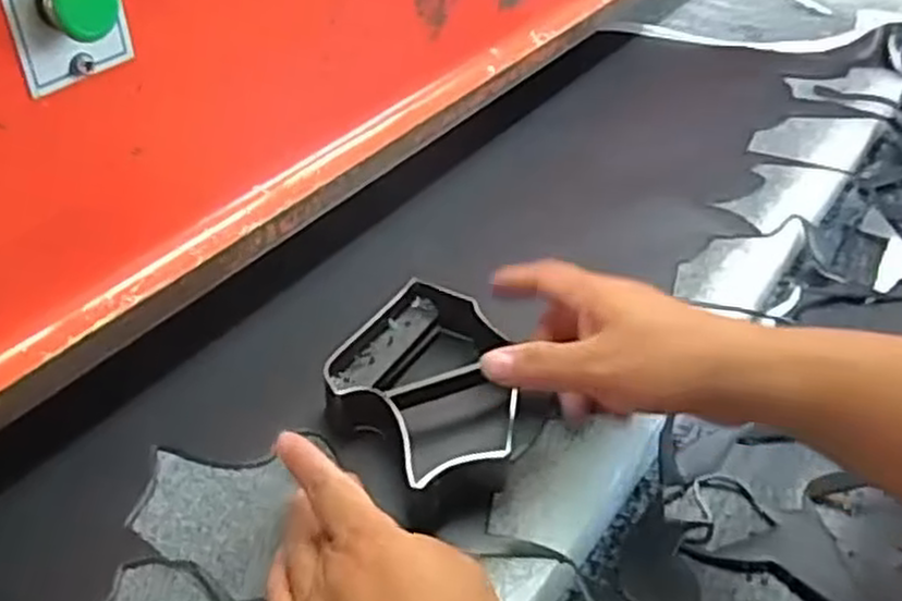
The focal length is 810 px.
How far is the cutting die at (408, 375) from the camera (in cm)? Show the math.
Endpoints: (418, 280), (418, 494)
True size ≈ 12.2 cm
Size in pixels = 494 - 280 = 214 px
Distance = focal length · true size / size in pixels = 810 · 12.2 / 214 = 46.2 cm
